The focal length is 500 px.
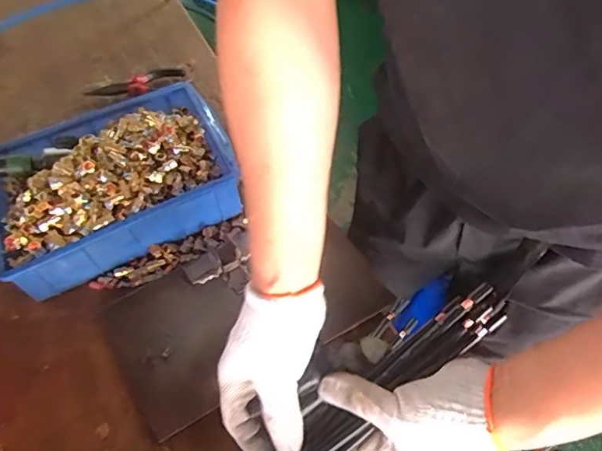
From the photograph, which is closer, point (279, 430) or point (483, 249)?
point (279, 430)

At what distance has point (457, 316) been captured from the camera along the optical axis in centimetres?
41.6

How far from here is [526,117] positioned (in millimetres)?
300

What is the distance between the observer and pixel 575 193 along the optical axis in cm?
32.0

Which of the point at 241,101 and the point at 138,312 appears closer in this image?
the point at 241,101

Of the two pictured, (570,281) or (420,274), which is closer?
(570,281)

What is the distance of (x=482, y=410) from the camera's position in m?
0.353

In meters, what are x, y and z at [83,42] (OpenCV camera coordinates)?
(-0.380, -0.321, 0.863)

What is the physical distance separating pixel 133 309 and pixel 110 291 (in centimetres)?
4.6

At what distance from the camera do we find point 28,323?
1.947 feet

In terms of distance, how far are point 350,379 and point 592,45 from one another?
0.924 feet

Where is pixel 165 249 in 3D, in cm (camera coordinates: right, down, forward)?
(-17.0, 3.1, 62.0)

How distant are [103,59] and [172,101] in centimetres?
27.7

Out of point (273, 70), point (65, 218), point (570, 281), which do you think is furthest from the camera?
point (65, 218)

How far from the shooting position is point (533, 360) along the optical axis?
0.362m

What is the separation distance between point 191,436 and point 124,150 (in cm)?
33.6

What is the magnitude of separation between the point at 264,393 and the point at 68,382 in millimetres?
277

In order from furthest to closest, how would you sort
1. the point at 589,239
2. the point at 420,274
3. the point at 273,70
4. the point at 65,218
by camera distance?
1. the point at 420,274
2. the point at 65,218
3. the point at 589,239
4. the point at 273,70

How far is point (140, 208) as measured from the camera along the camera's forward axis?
0.572 m

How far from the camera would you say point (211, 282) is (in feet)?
1.948

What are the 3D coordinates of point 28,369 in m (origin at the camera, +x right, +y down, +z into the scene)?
(-0.311, 0.165, 0.561)

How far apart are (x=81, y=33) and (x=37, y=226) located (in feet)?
1.526

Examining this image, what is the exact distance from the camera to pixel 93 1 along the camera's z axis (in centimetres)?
87.4
